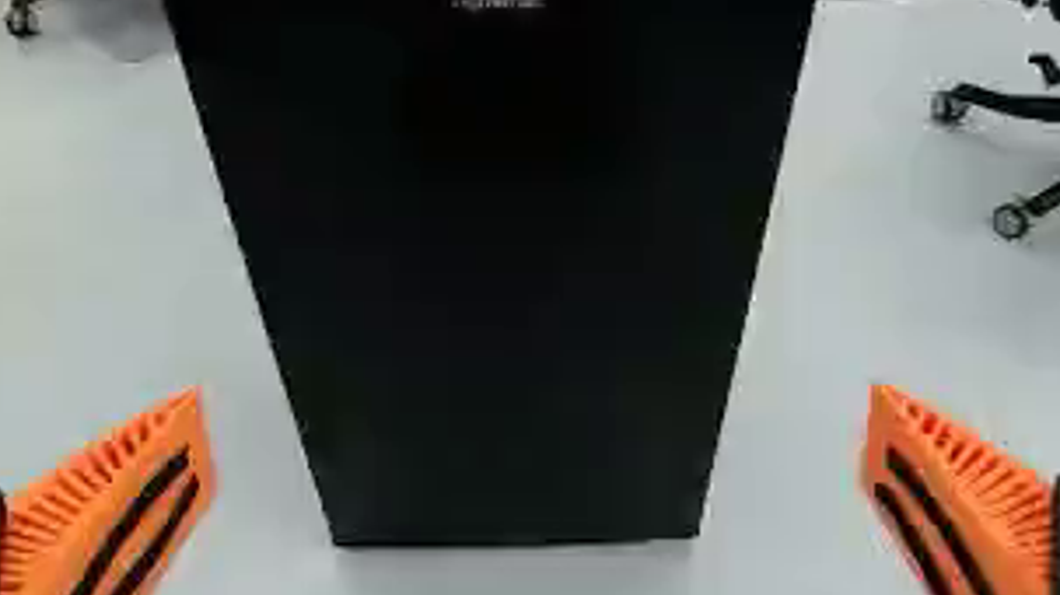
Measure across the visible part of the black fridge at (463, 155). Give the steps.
Real size: about 45.7 cm
Endpoints: (211, 155), (781, 155)
Apparent size = 781 - 211 = 570 px
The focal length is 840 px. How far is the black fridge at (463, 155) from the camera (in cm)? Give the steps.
Depth = focal length * real size / apparent size = 840 * 45.7 / 570 = 67.3 cm
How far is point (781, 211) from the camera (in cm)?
155.1
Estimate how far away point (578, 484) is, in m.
0.962
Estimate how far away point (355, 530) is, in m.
1.012
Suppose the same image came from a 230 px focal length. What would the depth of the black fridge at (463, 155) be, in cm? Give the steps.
Depth = focal length * real size / apparent size = 230 * 45.7 / 570 = 18.4 cm
